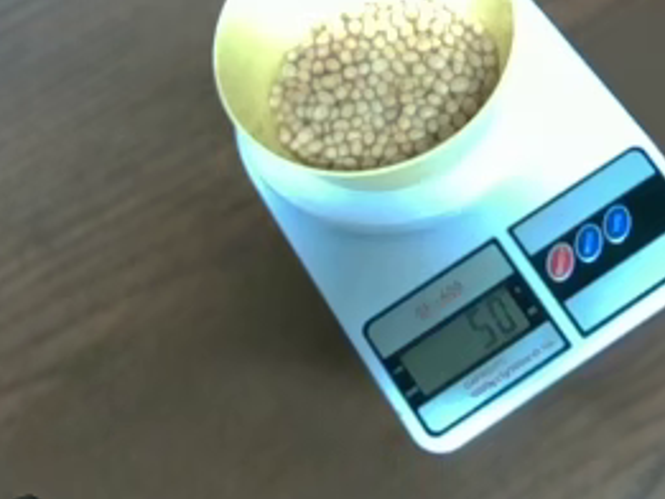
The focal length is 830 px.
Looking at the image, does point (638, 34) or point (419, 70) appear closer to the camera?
point (419, 70)

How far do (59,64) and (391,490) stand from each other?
282 mm

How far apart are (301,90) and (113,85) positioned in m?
0.136

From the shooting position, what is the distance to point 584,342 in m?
0.321

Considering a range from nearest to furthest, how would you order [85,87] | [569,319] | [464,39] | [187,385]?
[569,319]
[464,39]
[187,385]
[85,87]

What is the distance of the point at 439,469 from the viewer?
33.4 centimetres

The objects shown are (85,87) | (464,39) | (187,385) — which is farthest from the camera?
(85,87)

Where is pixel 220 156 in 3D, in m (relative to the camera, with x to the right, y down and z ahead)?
(-0.052, -0.045, 0.414)

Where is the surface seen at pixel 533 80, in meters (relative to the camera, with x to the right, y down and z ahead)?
(0.088, -0.074, 0.354)

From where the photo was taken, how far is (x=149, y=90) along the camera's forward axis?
1.439ft

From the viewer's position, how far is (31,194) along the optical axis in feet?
1.426

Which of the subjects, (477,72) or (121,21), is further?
(121,21)

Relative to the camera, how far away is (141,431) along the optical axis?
0.375m

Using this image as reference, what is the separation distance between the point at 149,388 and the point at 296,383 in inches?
2.65

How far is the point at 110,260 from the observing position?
0.409 meters

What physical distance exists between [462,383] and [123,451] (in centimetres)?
15.2

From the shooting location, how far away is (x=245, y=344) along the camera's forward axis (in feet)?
1.233

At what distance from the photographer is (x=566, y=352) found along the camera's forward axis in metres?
0.321

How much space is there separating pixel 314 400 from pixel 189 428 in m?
0.056

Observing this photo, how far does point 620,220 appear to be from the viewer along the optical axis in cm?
32.9

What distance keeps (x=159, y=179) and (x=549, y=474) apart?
23.0cm

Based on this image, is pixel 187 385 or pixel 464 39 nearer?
pixel 464 39

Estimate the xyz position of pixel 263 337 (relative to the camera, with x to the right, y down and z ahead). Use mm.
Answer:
(-29, 39, 375)
